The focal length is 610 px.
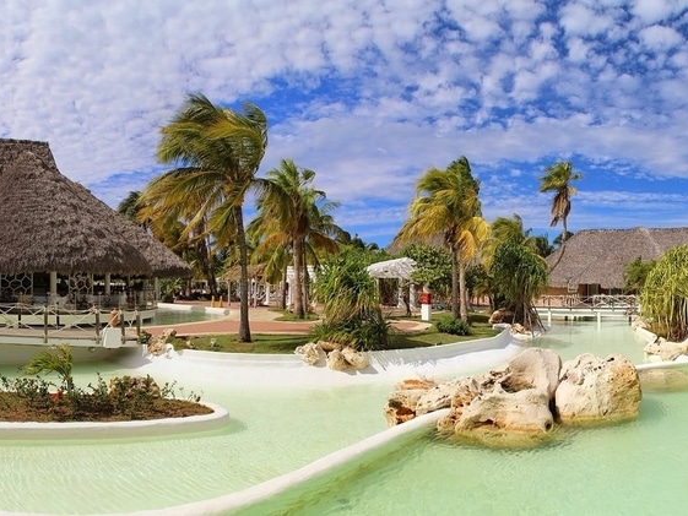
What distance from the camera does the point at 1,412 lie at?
354 inches

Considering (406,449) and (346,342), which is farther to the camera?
(346,342)

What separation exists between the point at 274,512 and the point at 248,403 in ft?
19.3

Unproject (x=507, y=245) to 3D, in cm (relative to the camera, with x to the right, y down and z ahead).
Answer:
(651, -49, 2498)

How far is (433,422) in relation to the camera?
9.40 m

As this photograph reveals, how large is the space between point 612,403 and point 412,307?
2213 cm

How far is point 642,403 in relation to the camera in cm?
1141

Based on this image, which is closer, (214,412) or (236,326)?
(214,412)

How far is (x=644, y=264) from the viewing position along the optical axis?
122ft

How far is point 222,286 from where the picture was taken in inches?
1832

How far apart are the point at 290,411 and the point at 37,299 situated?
1292 cm

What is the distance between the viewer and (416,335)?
63.4ft

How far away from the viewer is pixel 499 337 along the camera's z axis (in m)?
19.6

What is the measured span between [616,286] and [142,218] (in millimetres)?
29322

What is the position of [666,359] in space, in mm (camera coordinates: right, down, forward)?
(8987, 2849, 17738)

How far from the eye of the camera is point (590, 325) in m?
30.4

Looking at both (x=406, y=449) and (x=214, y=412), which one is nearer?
(x=406, y=449)

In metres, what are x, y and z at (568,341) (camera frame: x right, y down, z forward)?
(8.32, 3.11, 23.34)

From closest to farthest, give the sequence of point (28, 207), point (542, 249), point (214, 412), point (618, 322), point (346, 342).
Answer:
point (214, 412) → point (346, 342) → point (28, 207) → point (618, 322) → point (542, 249)

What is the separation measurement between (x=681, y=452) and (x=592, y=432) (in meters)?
1.23

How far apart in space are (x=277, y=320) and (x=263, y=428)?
49.2ft

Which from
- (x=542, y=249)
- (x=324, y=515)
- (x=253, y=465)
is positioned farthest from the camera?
(x=542, y=249)

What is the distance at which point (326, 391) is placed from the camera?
43.7 ft
